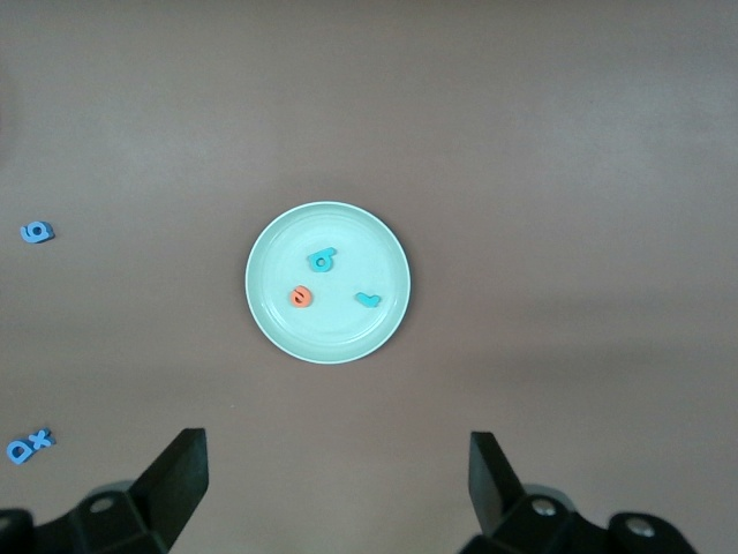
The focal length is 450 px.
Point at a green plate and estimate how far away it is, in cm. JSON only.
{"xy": [358, 285], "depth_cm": 55.7}
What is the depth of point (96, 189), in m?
0.548
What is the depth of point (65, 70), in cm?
52.6
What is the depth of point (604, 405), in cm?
58.3
